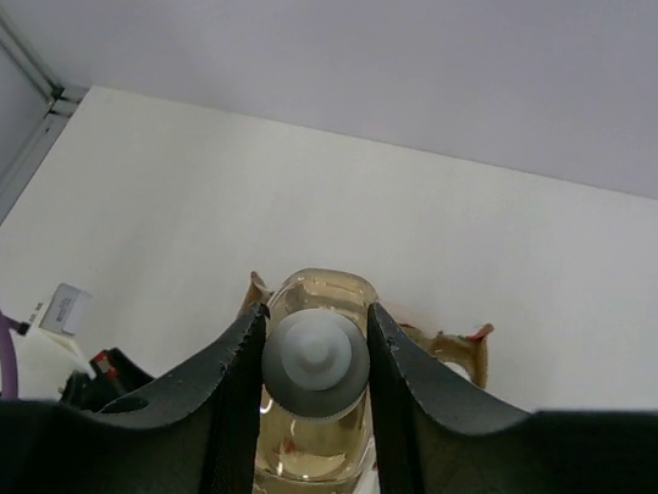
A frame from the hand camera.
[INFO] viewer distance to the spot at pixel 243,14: 53 centimetres
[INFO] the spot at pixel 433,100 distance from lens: 57 centimetres
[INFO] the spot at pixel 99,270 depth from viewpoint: 61 centimetres
